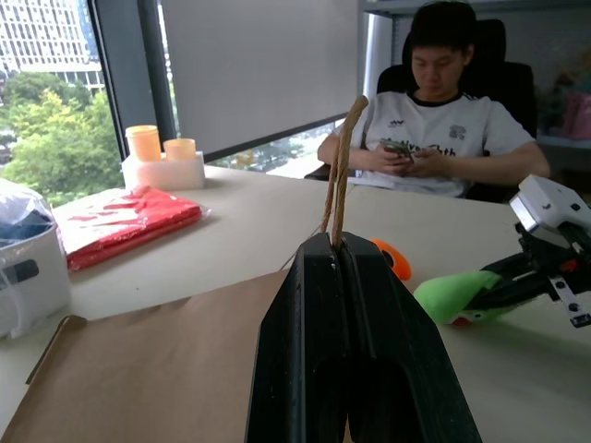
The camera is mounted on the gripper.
1. What's the distance from my viewpoint to the seated person at (x=443, y=111)?
about 919 mm
2. depth of pixel (x=461, y=123)
about 911 mm
3. whether pixel (x=182, y=220) is farther from the viewer than pixel (x=97, y=238)
Write 1 for yes and 0 for no.
1
4. Which sits further from the lens, pixel (x=425, y=293) or pixel (x=179, y=249)?
pixel (x=179, y=249)
5. Let me know the depth of pixel (x=100, y=209).
about 590 mm
6. How far apart are pixel (x=483, y=281) and the seated person at (x=443, y=111) in real space, point to point?
about 720 mm
7. What's the camera depth reading for pixel (x=483, y=281)?
about 317 mm
